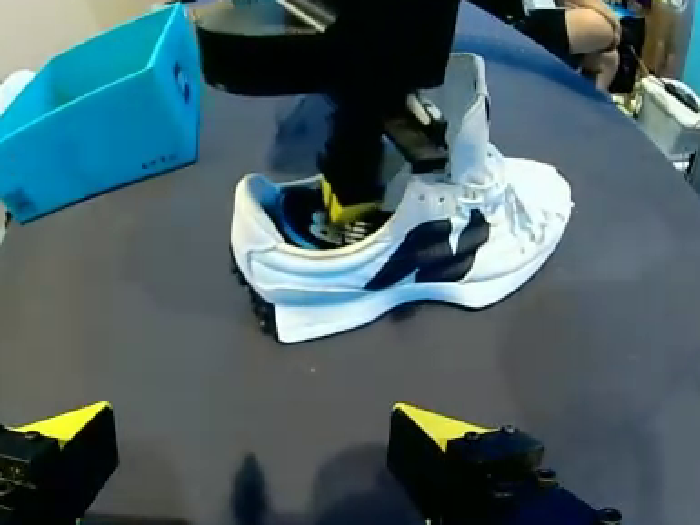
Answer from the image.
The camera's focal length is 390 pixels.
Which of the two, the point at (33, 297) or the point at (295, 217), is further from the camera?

The point at (33, 297).

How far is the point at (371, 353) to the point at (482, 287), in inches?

3.8 inches.

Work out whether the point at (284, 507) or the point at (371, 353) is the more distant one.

The point at (371, 353).

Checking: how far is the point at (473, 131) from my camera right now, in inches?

7.8 inches.

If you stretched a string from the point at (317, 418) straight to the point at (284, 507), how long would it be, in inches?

2.6 inches.

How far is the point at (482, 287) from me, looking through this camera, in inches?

11.1 inches.

